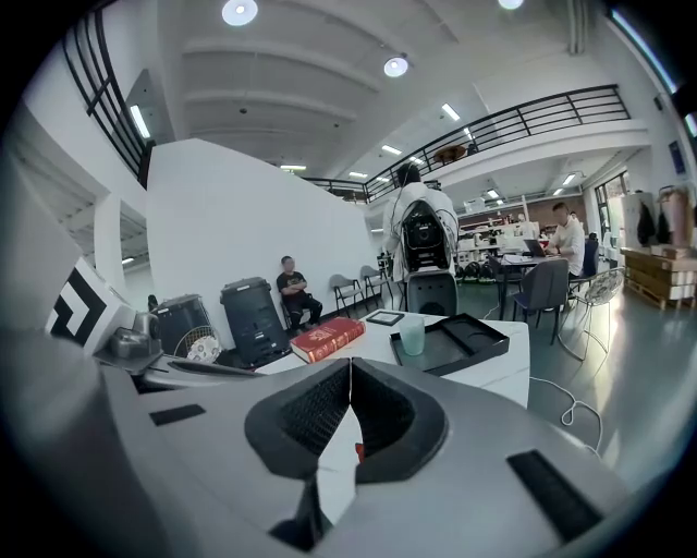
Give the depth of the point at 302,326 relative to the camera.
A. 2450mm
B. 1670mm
A

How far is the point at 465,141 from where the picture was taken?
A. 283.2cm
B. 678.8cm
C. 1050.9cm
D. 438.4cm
A

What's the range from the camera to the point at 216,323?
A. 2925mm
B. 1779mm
B

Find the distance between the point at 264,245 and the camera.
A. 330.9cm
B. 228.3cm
B

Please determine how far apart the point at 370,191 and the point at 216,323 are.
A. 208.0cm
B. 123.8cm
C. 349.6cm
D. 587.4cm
D

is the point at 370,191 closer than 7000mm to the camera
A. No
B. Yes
B

